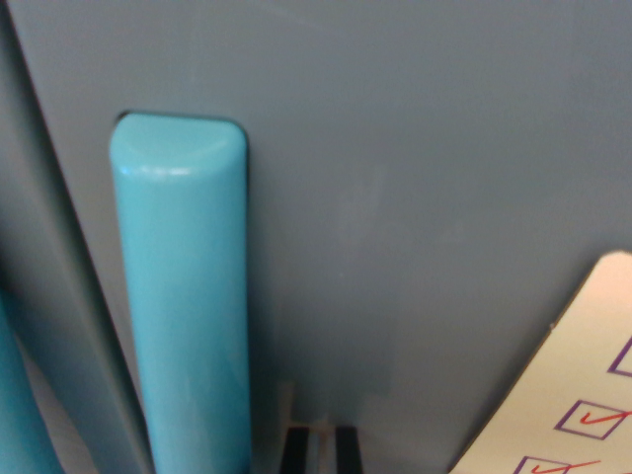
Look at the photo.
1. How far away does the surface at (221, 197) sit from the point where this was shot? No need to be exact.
94 mm.
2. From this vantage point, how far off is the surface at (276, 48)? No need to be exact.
88 mm, roughly.
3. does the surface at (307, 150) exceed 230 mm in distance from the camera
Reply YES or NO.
NO
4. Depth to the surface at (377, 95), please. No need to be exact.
Roughly 91 mm from the viewpoint.
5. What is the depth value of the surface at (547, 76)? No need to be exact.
About 87 mm from the camera.
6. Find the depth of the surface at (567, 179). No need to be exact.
I'd say 97 mm.
